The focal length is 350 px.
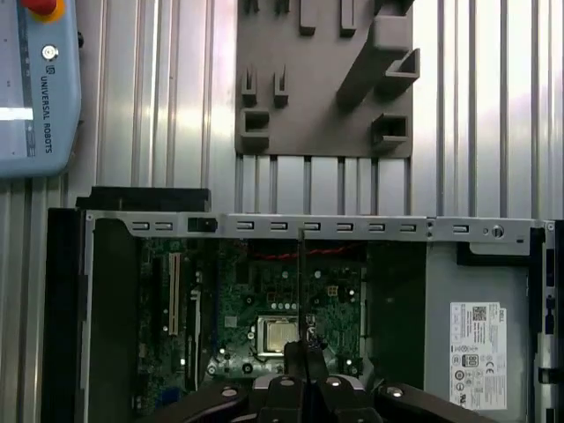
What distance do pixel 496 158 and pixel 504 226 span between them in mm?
216

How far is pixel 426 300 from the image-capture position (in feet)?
0.828

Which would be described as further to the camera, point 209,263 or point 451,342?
point 209,263

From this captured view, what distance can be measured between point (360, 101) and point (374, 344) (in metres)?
0.269

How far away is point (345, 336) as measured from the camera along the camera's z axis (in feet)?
1.284

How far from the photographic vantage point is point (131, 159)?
39.7 centimetres

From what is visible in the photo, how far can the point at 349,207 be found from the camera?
407 millimetres

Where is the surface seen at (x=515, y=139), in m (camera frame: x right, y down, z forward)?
(0.283, -0.093, 0.418)

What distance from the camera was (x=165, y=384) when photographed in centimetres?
37.8

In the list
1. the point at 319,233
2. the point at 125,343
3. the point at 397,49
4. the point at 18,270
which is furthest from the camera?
the point at 18,270

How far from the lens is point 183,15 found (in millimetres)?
403

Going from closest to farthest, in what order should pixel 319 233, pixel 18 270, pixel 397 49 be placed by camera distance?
pixel 319 233
pixel 397 49
pixel 18 270

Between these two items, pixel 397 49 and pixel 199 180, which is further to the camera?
pixel 199 180

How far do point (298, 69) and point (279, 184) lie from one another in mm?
135

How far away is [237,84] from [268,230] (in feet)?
0.777

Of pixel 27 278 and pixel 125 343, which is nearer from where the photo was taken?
pixel 125 343

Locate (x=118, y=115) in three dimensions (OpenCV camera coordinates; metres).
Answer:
(-0.186, -0.116, 0.397)

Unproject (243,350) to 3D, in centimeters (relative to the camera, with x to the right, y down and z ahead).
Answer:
(-4.1, 14.8, 38.5)

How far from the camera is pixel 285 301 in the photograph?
0.385m

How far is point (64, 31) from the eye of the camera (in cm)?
35.4

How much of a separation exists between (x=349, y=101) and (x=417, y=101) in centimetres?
8.5

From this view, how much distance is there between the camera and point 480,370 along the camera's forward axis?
9.94 inches

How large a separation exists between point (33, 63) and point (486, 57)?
0.508 m
